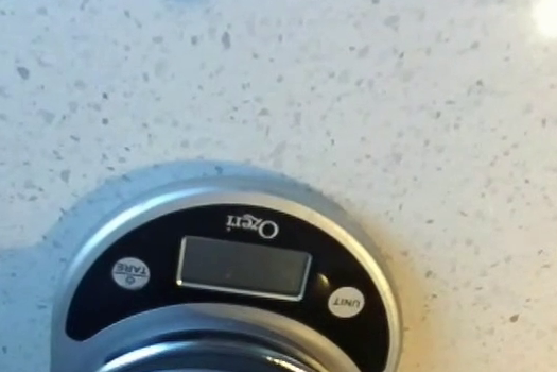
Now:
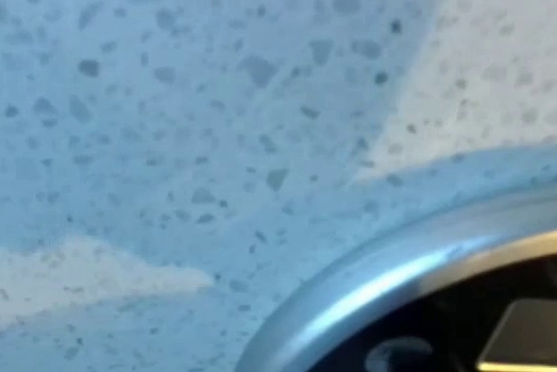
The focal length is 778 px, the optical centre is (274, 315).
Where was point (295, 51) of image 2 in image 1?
[62, 107]
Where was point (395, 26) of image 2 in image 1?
[104, 95]
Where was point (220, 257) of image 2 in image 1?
[44, 224]
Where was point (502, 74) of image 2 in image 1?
[163, 121]
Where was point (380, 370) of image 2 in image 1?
[122, 281]
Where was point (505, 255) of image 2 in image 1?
[169, 208]
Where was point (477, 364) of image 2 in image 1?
[178, 280]
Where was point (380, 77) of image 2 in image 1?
[104, 120]
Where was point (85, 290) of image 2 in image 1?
out of view
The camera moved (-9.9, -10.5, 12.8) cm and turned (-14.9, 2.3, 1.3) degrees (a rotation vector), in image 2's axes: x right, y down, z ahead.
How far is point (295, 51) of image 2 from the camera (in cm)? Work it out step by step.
In image 1: (62, 107)
Lens distortion: small
With the camera's turn undone = (62, 107) rotated by (14.9, -2.3, -1.3) degrees = (-6, -130)
Parallax in x = -6 − 295 = -301 px
Pixels from centre = -6 − 274 = -280 px
Depth = (focal length × move right − pixels from centre × move ahead) / parallax = (778 × (-9.9) − (-280) × 12.8) / (-301) = (-7702.2 − (-3584)) / (-301) = -4118.2 / (-301) = 13.7 cm
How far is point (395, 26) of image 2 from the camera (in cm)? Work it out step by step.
In image 1: (104, 95)
Lens distortion: small
With the camera's turn undone = (104, 95) rotated by (14.9, -2.3, -1.3) degrees = (40, -146)
Parallax in x = 40 − 395 = -355 px
Pixels from centre = 40 − 274 = -234 px
Depth = (focal length × move right − pixels from centre × move ahead) / parallax = (778 × (-9.9) − (-234) × 12.8) / (-355) = (-7702.2 − (-2995.2)) / (-355) = -4707 / (-355) = 13.3 cm
